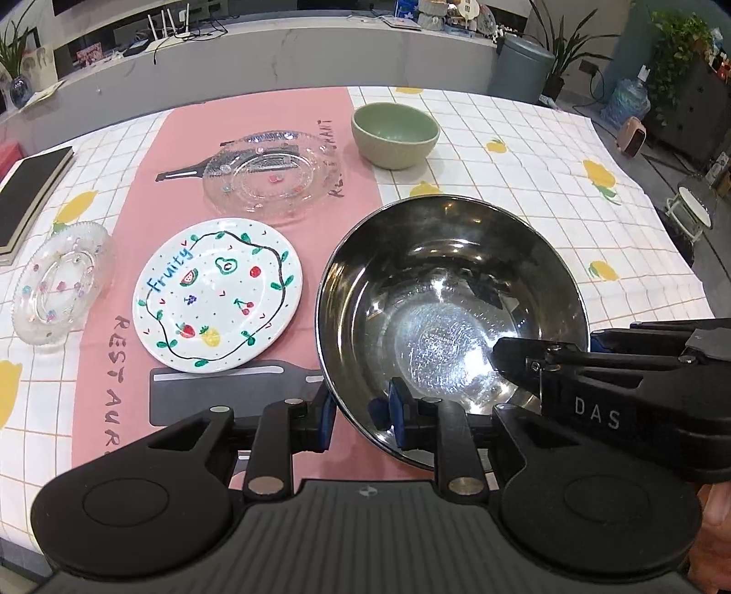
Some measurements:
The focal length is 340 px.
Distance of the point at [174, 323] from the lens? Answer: 0.241 meters.
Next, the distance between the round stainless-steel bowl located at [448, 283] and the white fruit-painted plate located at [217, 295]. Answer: 0.180 meters.
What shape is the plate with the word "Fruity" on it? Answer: The plate with "Fruity" on it is round.
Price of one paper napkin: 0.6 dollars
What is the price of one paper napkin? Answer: One paper napkin costs 0.6 dollars.
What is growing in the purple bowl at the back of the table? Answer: The bowl at the back of the table is pale green, not purple, and nothing is growing in it.
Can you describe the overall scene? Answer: A black gripper reaches over a table covered with a white grid-patterned cloth with lemons and a pink printed strip, and it is at the rim of a shiny metal bowl. Around it are a painted plate, clear patterned dishes, a green bowl and a dark notebook. Potted plants and a cluttered counter are visible in the background.
